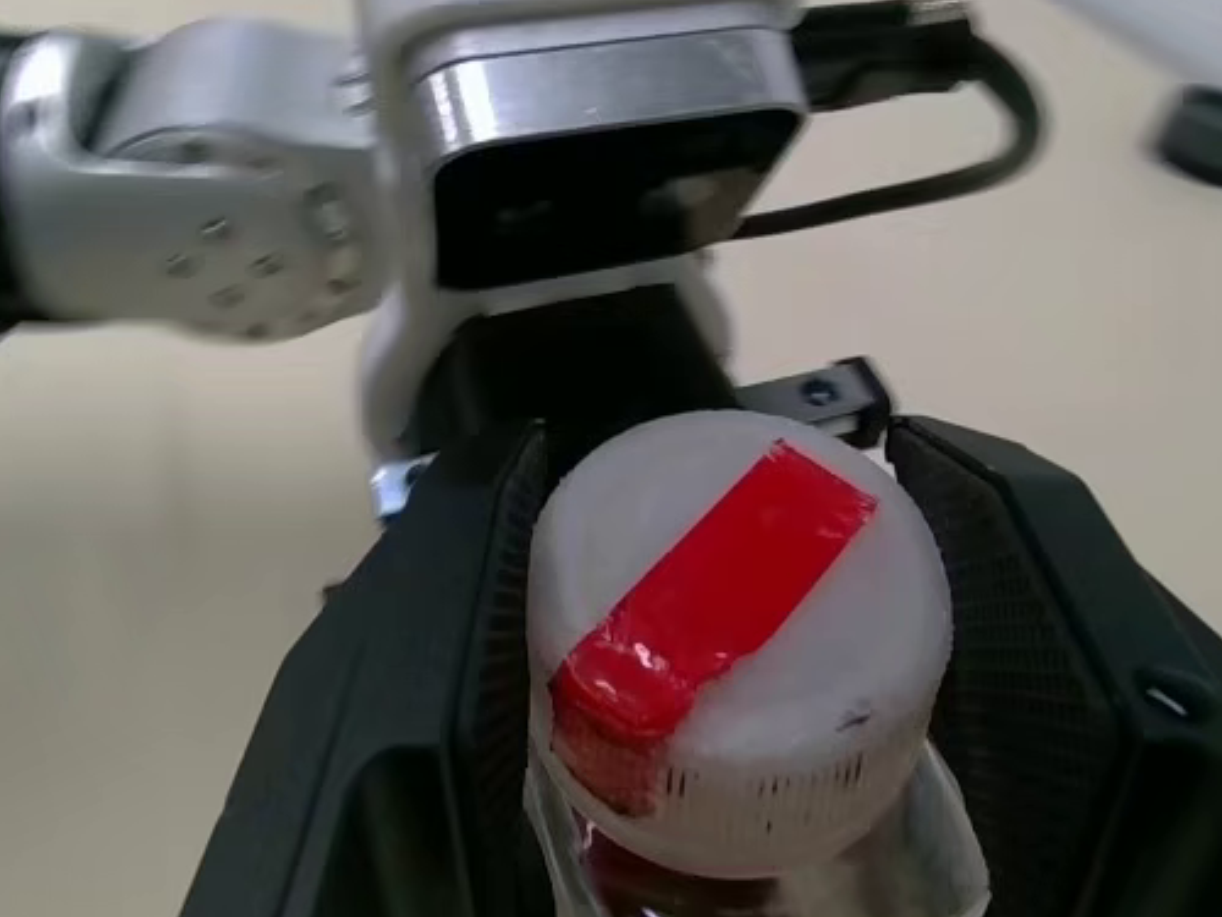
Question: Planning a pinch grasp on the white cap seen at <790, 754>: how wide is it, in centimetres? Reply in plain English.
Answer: The real-world width of the white cap seen at <790, 754> is close to 3.6 cm.

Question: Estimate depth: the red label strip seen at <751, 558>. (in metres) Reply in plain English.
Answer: The range from the camera to the red label strip seen at <751, 558> is 0.084 m.

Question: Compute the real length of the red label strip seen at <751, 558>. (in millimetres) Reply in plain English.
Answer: The actual length of the red label strip seen at <751, 558> is close to 34 mm.

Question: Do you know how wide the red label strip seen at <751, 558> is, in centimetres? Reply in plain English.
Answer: The red label strip seen at <751, 558> is roughly 1.0 cm across.

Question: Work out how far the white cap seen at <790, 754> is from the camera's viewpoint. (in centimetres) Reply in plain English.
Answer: Seen from the camera, the white cap seen at <790, 754> lies at a depth of 7.6 cm.

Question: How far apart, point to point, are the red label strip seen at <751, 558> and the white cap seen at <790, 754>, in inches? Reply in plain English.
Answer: The 3D distance between the red label strip seen at <751, 558> and the white cap seen at <790, 754> comes to 0.6 in.

